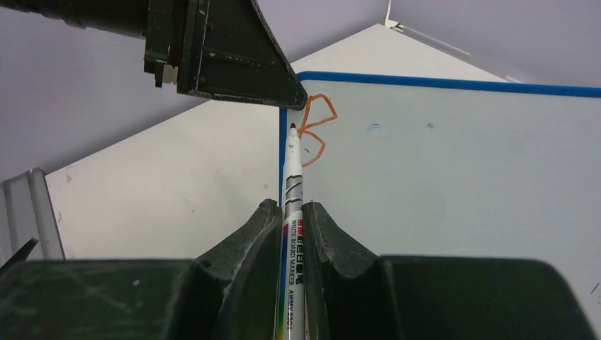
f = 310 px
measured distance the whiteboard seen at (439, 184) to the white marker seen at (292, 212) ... 134 mm
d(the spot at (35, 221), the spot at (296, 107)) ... 399 mm
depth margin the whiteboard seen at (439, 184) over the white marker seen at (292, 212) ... 83 mm
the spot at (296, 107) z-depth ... 215 mm
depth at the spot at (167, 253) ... 357 mm
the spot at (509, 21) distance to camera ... 525 mm
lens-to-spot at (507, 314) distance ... 29 mm
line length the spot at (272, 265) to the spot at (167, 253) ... 310 mm
